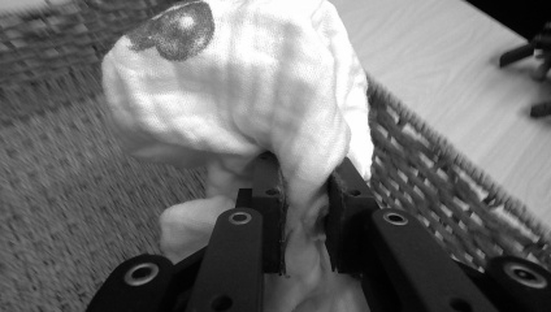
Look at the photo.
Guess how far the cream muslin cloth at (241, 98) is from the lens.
It's roughly 8.9 centimetres from the lens.
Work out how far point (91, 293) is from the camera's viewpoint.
Close to 18.2 centimetres.
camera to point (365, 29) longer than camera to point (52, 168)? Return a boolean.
true
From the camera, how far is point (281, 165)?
Close to 9.2 centimetres.
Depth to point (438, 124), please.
The depth is 32.5 centimetres.
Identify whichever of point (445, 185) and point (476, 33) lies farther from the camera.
It would be point (476, 33).
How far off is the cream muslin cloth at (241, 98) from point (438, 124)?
Approximately 31.0 centimetres.
